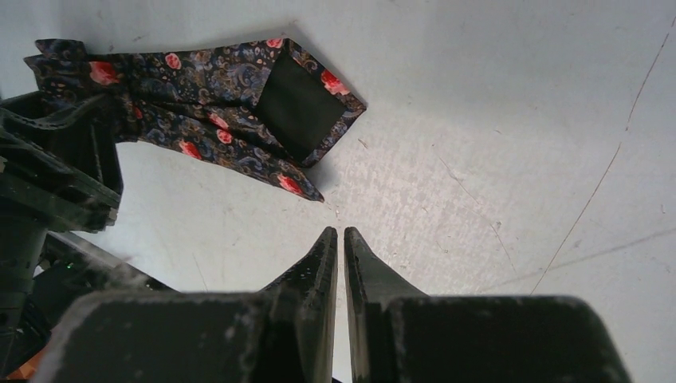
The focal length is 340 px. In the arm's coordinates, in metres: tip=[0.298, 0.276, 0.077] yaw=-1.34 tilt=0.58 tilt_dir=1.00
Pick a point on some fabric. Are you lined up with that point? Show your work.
Fabric: pixel (242, 105)
Where the gripper would land: (388, 173)
Gap right in the picture ≈ -0.094 m
Gap up in the picture ≈ 0.034 m
Picture right, in the arm's axes = (cos(yaw), sin(yaw)) = (cos(-1.34), sin(-1.34)) = (0.229, -0.973)
Picture up, in the arm's axes = (-sin(yaw), cos(yaw)) = (0.973, 0.229)
Move = gap right × picture right + gap up × picture up = -0.094 × (0.229, -0.973) + 0.034 × (0.973, 0.229) = (0.012, 0.099) m
Goal = tip + move = (0.298, 0.276) + (0.012, 0.099) = (0.310, 0.375) m
Distance to move = √(0.012² + 0.099²) = 0.100 m
Lined up (within 0.02 m)? 0.100 ≥ 0.02, so no
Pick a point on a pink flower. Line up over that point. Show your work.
Pink flower: pixel (102, 75)
Where the gripper would land: (388, 173)
Gap right in the picture ≈ -0.209 m
Gap up in the picture ≈ 0.050 m
Picture right, in the arm's axes = (cos(yaw), sin(yaw)) = (cos(-1.34), sin(-1.34)) = (0.229, -0.973)
Picture up, in the arm's axes = (-sin(yaw), cos(yaw)) = (0.973, 0.229)
Move = gap right × picture right + gap up × picture up = -0.209 × (0.229, -0.973) + 0.050 × (0.973, 0.229) = (0.001, 0.215) m
Goal = tip + move = (0.298, 0.276) + (0.001, 0.215) = (0.299, 0.491) m
Distance to move = √(0.001² + 0.215²) = 0.215 m
Lined up before the move (within 0.02 m)? 0.215 ≥ 0.02, so no
